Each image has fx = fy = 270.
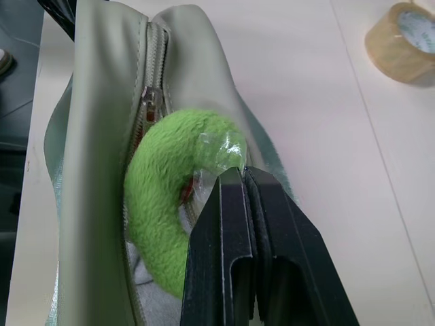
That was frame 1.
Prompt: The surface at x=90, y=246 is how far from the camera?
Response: Roughly 3.1 inches.

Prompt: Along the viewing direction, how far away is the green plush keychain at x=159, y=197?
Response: Roughly 3.9 inches.

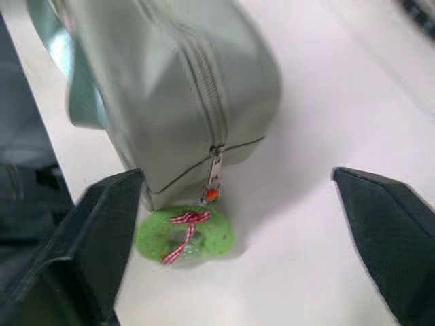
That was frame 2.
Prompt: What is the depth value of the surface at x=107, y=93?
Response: Roughly 4.6 inches.

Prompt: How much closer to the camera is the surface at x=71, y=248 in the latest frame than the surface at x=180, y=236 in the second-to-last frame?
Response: 1.6 inches.

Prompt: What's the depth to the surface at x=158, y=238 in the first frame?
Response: Roughly 3.7 inches.

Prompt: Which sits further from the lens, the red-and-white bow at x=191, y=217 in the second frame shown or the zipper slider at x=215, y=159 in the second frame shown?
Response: The red-and-white bow.

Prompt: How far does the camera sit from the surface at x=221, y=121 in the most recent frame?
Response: Roughly 5.6 inches.

